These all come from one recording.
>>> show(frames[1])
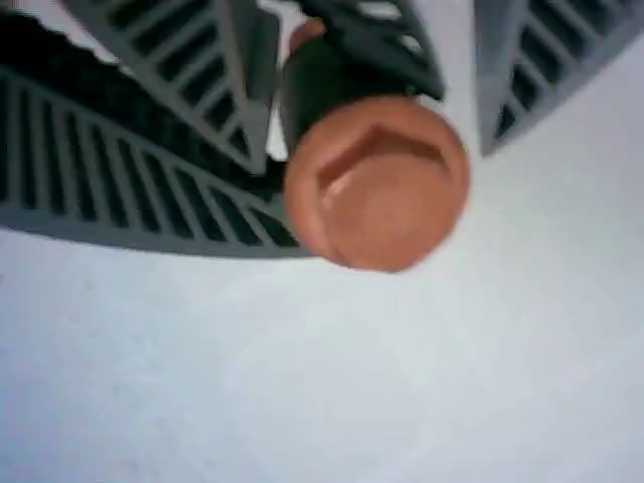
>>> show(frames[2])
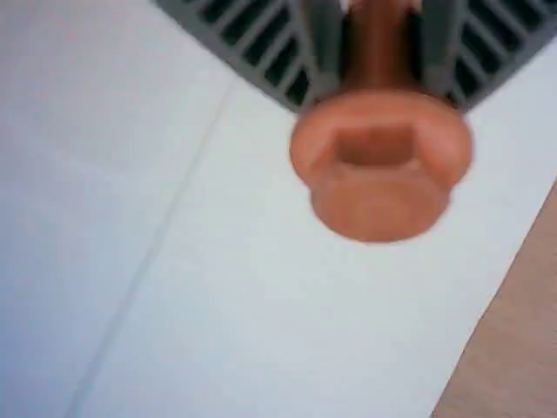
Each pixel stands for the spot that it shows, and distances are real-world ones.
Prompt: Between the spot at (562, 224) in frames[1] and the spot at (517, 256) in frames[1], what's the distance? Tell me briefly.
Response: Around 3.9 centimeters.

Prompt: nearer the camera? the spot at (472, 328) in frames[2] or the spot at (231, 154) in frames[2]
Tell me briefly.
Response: Closer: the spot at (472, 328) in frames[2]

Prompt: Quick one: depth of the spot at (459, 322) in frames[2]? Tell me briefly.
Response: Looks like 24.7 centimeters.

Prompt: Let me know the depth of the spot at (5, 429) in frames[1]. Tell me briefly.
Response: Looks like 24.5 centimeters.

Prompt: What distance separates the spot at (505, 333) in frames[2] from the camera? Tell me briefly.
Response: Maybe 24.5 centimeters.

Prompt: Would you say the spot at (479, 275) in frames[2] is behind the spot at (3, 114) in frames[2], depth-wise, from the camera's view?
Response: No.

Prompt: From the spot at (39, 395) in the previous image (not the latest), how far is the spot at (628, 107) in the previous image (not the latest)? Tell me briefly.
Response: Roughly 41.9 centimeters in a straight line.

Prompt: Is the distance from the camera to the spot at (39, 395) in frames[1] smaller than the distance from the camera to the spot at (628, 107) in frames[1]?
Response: Yes.

